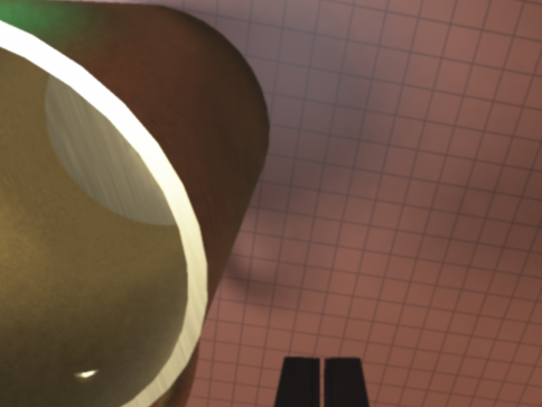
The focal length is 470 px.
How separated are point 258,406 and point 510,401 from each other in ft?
0.373

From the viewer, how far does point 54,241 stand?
0.495 ft

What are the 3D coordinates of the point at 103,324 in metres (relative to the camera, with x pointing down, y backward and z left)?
(0.030, -0.124, 0.042)

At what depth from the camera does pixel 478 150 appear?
16.2cm

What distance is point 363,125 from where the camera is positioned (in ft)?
0.533

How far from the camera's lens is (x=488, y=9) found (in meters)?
0.145

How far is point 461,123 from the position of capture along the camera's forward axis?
0.159 metres

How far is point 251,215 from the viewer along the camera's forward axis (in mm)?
180

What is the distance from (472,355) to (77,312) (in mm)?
155

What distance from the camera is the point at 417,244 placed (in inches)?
6.99

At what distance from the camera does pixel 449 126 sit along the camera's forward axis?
0.523 feet

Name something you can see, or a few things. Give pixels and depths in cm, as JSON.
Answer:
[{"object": "mug", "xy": [74, 214], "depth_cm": 16.6}]

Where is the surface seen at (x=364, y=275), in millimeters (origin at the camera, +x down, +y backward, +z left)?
(28, -185, -37)
